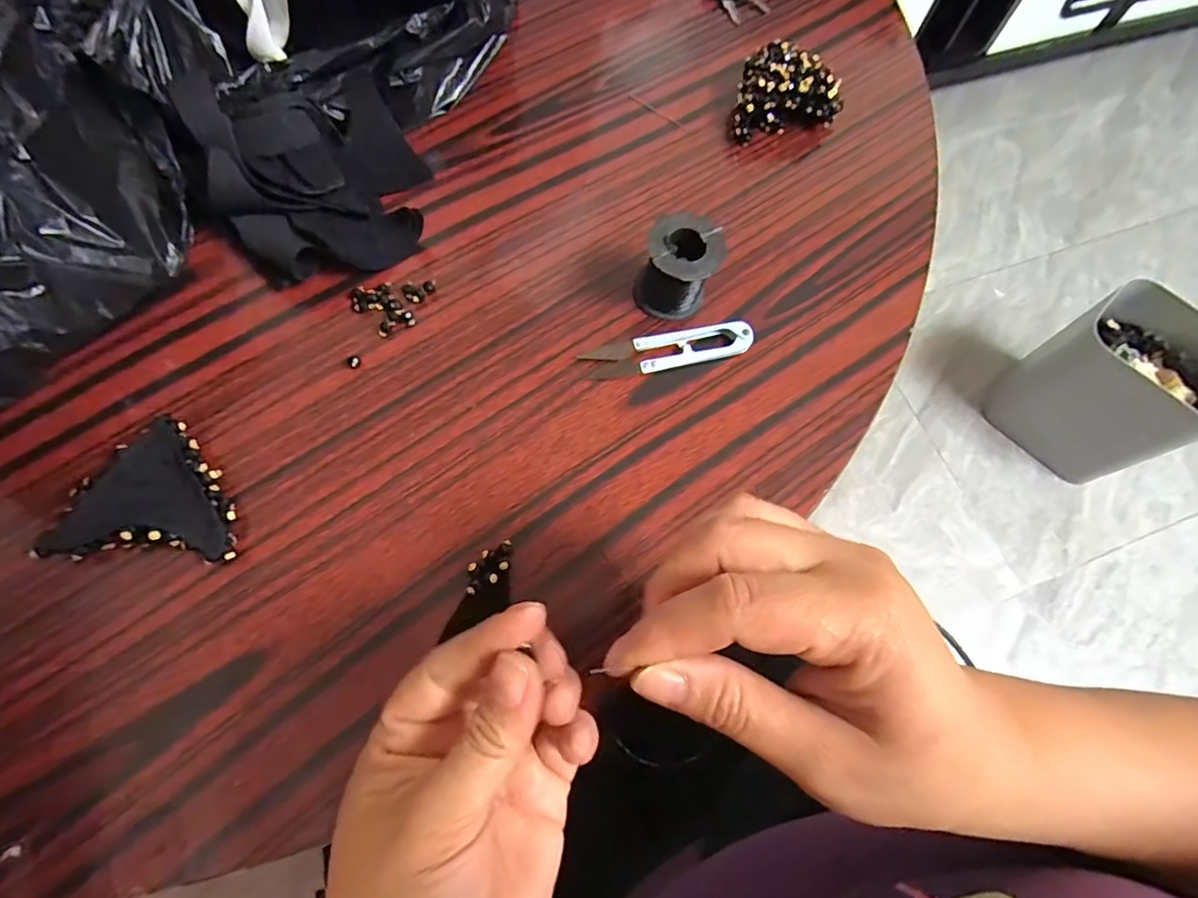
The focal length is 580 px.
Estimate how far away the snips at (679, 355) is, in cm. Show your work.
Opposite edges: (580, 360), (754, 331)
True size: about 10.3 cm
Size in pixels = sqrt((754 - 580)^2 + (360 - 331)^2) = 176 px
Depth = focal length * true size / size in pixels = 580 * 10.3 / 176 = 33.9 cm
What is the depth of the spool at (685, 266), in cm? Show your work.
Opposite edges: (702, 217), (652, 317)
True size: about 6.5 cm
Size in pixels = sqrt((702 - 652)^2 + (317 - 217)^2) = 112 px
Depth = focal length * true size / size in pixels = 580 * 6.5 / 112 = 33.7 cm
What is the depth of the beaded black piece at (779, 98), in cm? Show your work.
Opposite edges: (736, 100), (843, 100)
True size: about 7.5 cm
Size in pixels = 843 - 736 = 107 px
Depth = focal length * true size / size in pixels = 580 * 7.5 / 107 = 40.7 cm
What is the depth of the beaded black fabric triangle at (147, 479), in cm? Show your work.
Opposite edges: (31, 551), (239, 551)
True size: about 10.2 cm
Size in pixels = 239 - 31 = 208 px
Depth = focal length * true size / size in pixels = 580 * 10.2 / 208 = 28.4 cm
